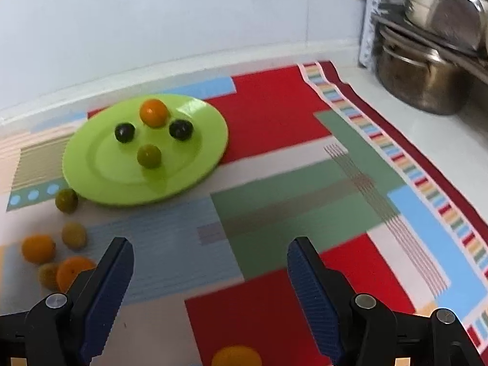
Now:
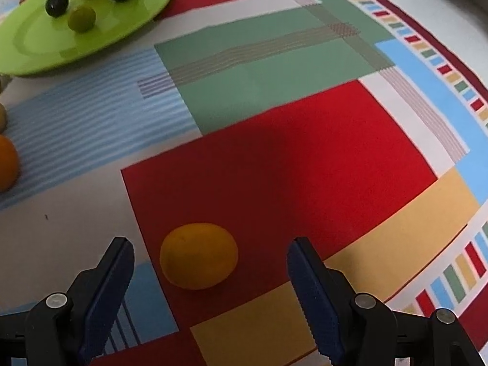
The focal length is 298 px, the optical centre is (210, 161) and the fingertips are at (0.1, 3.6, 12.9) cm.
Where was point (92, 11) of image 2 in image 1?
[158, 150]
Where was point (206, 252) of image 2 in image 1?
[241, 363]
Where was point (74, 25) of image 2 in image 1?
[142, 161]
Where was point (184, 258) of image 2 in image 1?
out of view
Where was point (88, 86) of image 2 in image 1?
[156, 224]
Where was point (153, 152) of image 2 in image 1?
[208, 289]
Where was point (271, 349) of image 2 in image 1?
out of view
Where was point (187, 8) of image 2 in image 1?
[238, 157]
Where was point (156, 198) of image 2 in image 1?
[209, 324]
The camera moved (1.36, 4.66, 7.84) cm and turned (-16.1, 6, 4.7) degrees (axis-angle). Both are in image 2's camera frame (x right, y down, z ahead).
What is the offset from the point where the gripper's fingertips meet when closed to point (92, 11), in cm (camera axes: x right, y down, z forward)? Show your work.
In image 1: (158, 150)
Lens distortion: too large to triangulate
Estimated depth ≈ 24.5 cm
Right of the camera ≈ -11.4 cm
Down from the camera ≈ -14.5 cm
Offset = (right, down, depth) - fingertips = (-11.4, -14.5, 24.5) - (0.1, 3.6, 12.9) = (-11.5, -18.1, 11.6) cm
If I closed now, would that point be between the fingertips? no
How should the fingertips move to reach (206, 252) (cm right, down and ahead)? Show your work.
In image 1: (241, 363)
Lens distortion: too large to triangulate
Estimated depth ≈ 12.3 cm
Right of the camera = (x - centre x) · depth / focal length = (206 - 210) · 12.3 / 298 = -0.2 cm
Down from the camera = (y - centre y) · depth / focal length = (252 - 161) · 12.3 / 298 = 3.8 cm
Offset = (right, down, depth) - fingertips = (-0.2, 3.8, 12.3) - (0.1, 3.6, 12.9) = (-0.3, 0.2, -0.6) cm
If I closed now, would that point be between the fingertips? yes
